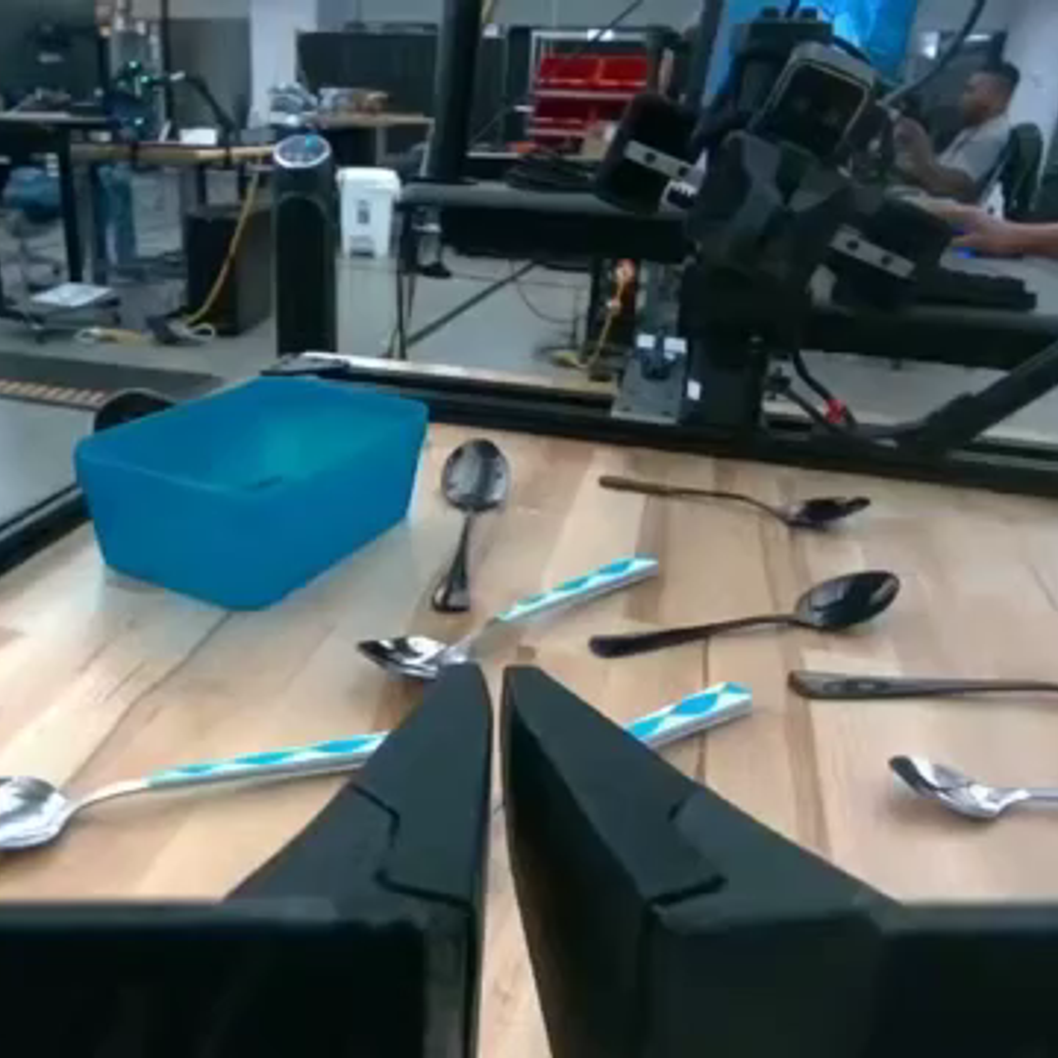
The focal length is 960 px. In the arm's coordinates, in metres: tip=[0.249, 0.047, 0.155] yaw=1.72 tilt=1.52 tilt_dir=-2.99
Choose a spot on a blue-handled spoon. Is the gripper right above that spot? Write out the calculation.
Blue-handled spoon: at (224, 771)
Going straight down, the gripper lands: below the picture
Gap right in the picture ≈ -0.071 m
Gap up in the picture ≈ 0.192 m
Picture right, in the arm's axes = (cos(yaw), sin(yaw)) = (cos(1.72), sin(1.72)) = (-0.149, 0.989)
Picture up, in the arm's axes = (-sin(yaw), cos(yaw)) = (-0.989, -0.149)
Move = gap right × picture right + gap up × picture up = -0.071 × (-0.149, 0.989) + 0.192 × (-0.989, -0.149) = (-0.179, -0.099) m
Goal = tip + move = (0.249, 0.047) + (-0.179, -0.099) = (0.070, -0.052) m
Length of the move = √((-0.179)² + (-0.099)²) = 0.205 m
Lined up (within 0.02 m)? 0.205 ≥ 0.02, so no
